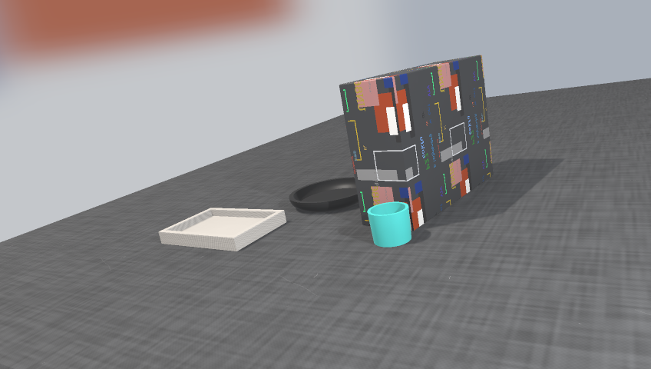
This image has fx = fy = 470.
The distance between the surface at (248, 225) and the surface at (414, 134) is 7.9 in.
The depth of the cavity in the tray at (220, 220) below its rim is 0.3 in.
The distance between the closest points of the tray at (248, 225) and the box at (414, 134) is 3.7 in.
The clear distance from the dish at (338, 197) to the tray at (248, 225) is 0.8 in.
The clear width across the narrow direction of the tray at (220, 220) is 2.6 in.
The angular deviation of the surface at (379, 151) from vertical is 0 degrees.
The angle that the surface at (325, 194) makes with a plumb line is 89 degrees.
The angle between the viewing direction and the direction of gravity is 76 degrees.
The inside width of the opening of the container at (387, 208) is 1.2 in.
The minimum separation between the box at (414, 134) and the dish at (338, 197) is 1.5 in.
